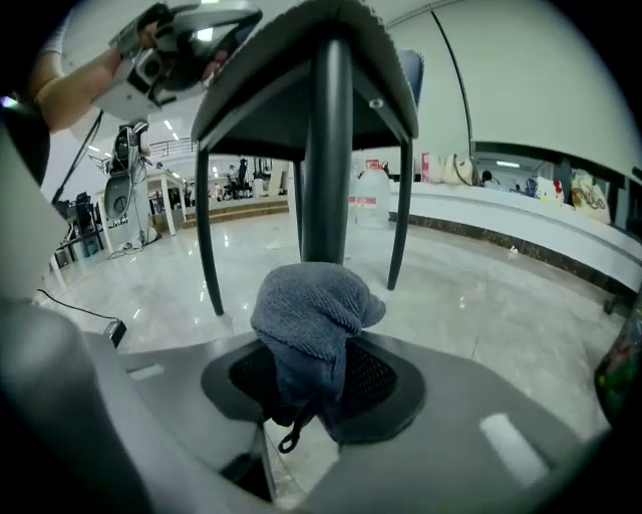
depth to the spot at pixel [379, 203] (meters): 1.077
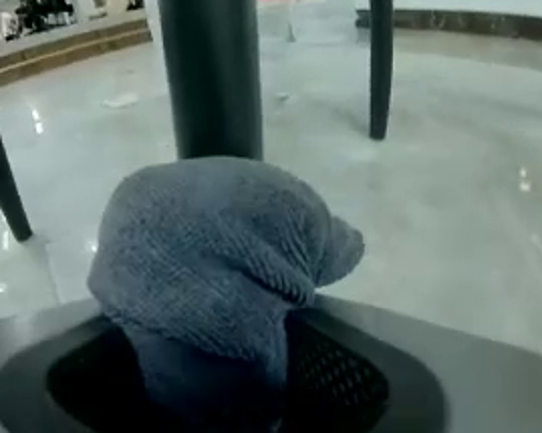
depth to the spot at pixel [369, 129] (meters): 0.420
